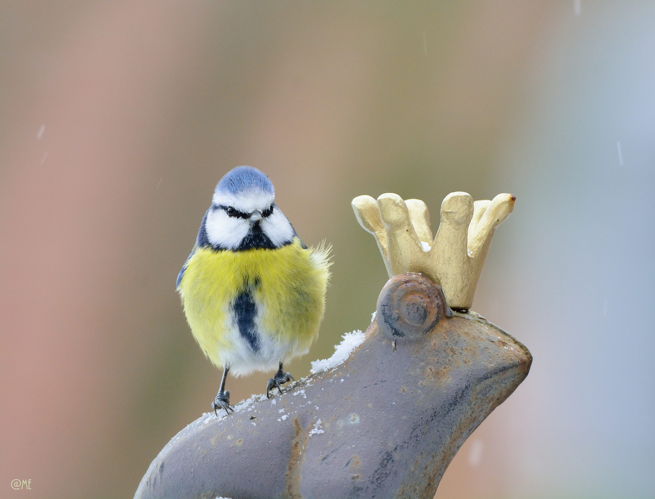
**Question:** How far does the gold crown at 441,249 sit from the blue tit at 251,282?
**Answer:** about 2.9in

**Question:** Tell me the distance from the camera to the gold crown at 441,249.
**Answer:** about 10.4in

**Question:** At what distance from the camera does the blue tit appear?
**Answer:** about 11.5in

**Question:** The point at 291,269 is how far from the camera?
**Answer:** about 11.8in

**Question:** Say the depth of the point at 385,389.
**Answer:** about 10.1in

**Question:** what depth is the point at 443,413 at
**Answer:** about 9.9in

**Question:** If you stretched a string from the point at 443,413 straight to the point at 210,250, how long would it be?
**Answer:** about 4.3in

